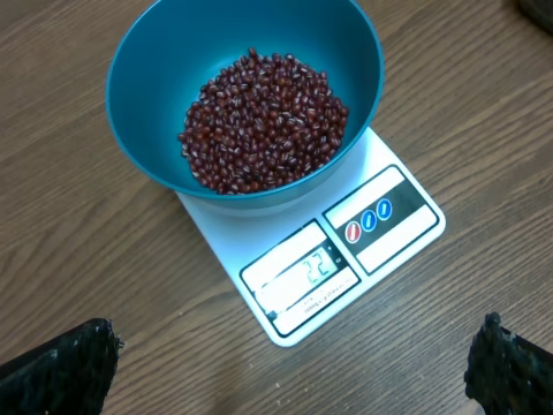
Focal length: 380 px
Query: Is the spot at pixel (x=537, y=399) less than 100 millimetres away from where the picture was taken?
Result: yes
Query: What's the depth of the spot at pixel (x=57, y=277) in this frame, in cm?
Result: 30.7 centimetres
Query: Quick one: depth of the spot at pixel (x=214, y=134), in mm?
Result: 273 millimetres
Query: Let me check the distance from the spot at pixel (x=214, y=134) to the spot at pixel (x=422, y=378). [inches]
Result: 8.7 inches
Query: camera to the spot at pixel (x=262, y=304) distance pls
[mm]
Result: 259 millimetres
